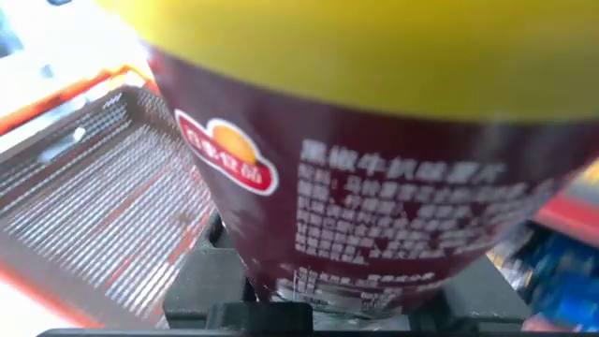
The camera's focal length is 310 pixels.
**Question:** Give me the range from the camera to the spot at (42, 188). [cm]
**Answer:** approximately 50.1 cm

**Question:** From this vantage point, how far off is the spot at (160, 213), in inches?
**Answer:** approximately 19.7 in

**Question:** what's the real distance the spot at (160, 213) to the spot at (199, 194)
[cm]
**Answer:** approximately 6.8 cm

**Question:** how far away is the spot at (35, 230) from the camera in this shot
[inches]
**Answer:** approximately 18.1 in

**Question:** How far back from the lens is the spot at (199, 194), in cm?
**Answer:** approximately 52.8 cm

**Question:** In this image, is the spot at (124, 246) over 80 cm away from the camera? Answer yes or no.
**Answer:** no

